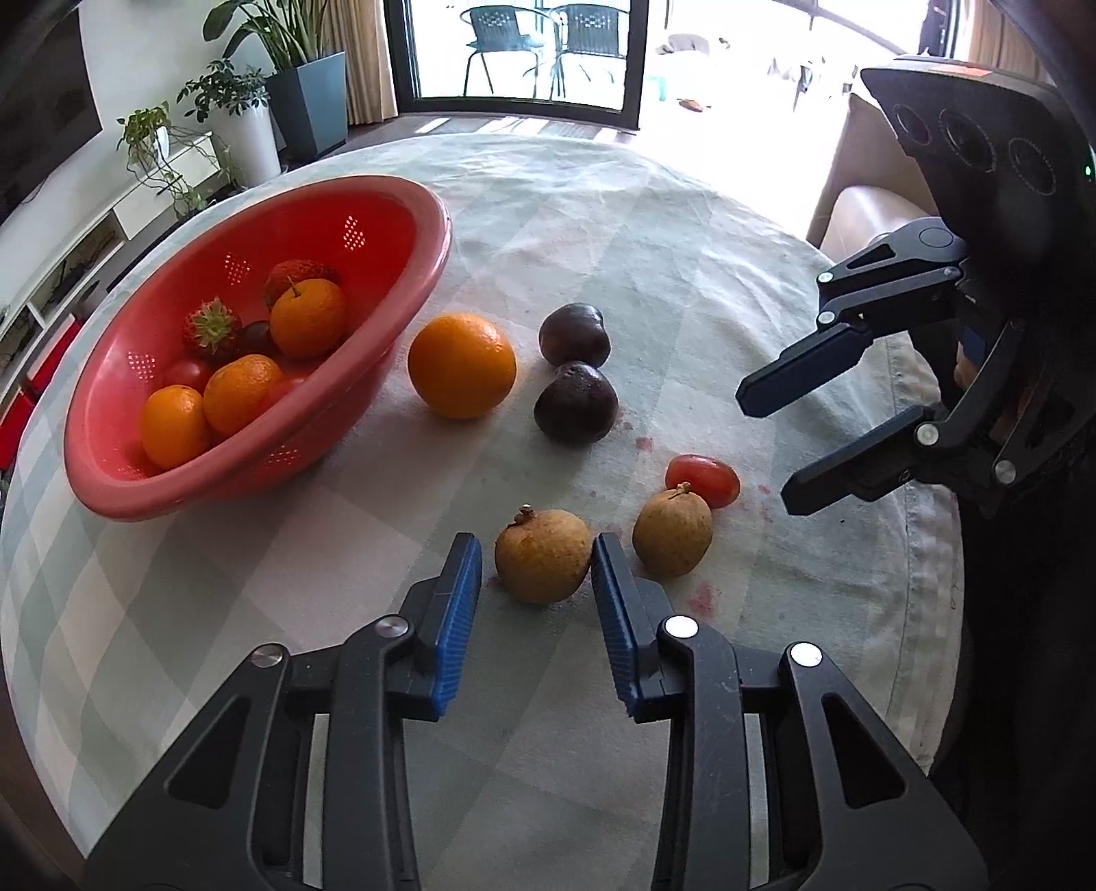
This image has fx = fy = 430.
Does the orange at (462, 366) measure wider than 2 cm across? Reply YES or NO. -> YES
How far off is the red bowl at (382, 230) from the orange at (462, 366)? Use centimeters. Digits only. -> 9.6
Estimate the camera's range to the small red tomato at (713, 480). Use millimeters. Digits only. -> 133
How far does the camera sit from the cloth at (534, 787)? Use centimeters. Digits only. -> 9.3
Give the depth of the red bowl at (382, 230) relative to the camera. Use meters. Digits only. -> 0.175
